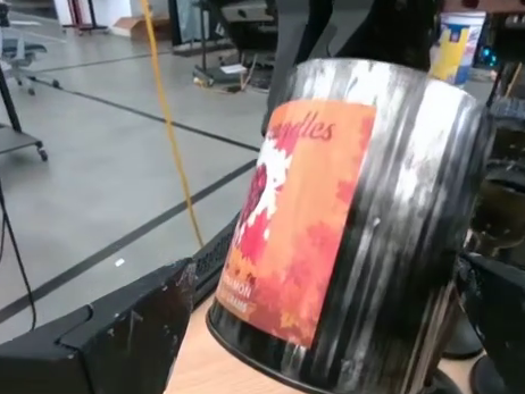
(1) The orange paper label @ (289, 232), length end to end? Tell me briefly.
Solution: Maybe 2.5 inches.
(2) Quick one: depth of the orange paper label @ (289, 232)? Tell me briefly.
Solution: I'd say 3.8 inches.
